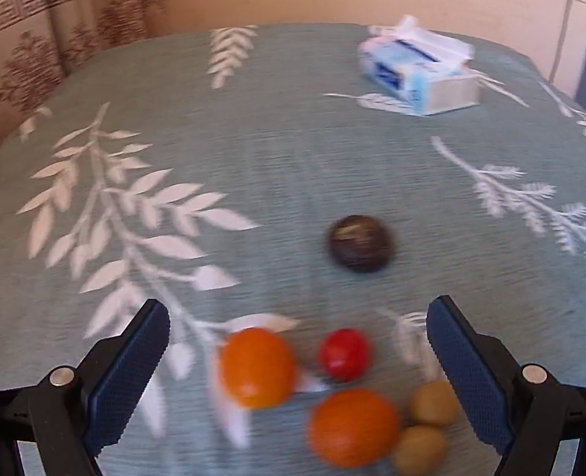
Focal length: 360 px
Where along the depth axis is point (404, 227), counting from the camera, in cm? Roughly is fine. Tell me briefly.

25 centimeters from the camera.

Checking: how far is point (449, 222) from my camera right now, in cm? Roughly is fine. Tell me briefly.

25 centimeters or so.

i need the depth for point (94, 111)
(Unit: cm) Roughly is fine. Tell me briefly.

Close to 36 centimeters.

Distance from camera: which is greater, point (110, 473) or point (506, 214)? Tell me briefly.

It's point (506, 214).

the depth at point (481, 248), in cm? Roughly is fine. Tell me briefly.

That's 23 centimeters.

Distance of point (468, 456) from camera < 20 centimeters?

Yes

